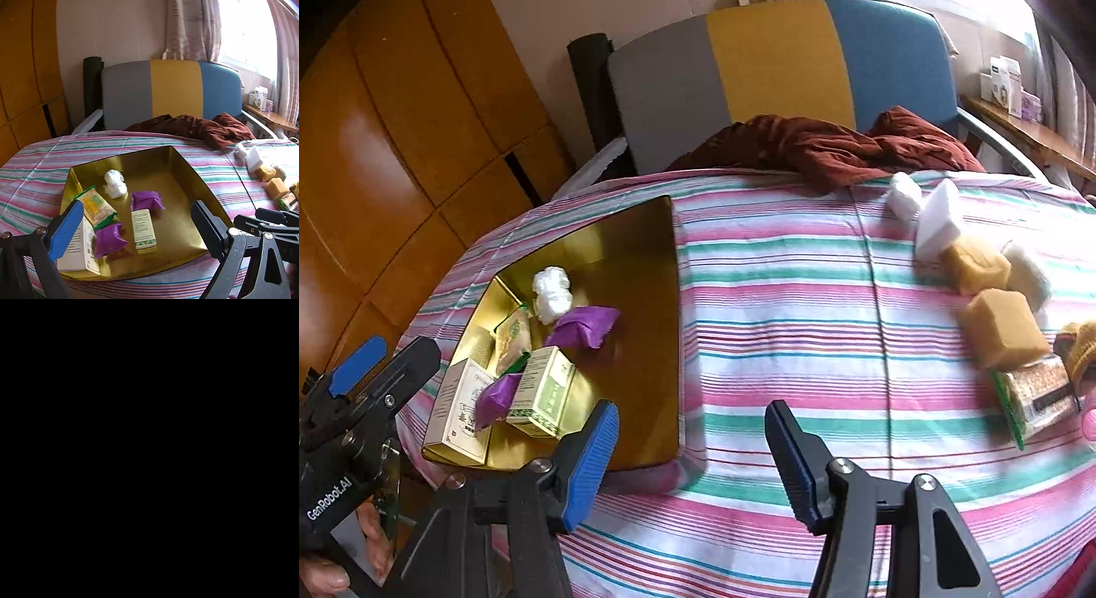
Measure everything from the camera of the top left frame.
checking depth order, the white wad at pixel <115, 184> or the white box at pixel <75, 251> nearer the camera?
The white box, I think.
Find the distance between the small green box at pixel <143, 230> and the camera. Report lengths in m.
I'd estimate 0.21 m.
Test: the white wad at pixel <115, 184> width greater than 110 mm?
no
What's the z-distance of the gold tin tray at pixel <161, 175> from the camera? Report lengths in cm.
Roughly 37 cm.
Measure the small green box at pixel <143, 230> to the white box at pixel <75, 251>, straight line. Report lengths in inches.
Around 4 in.
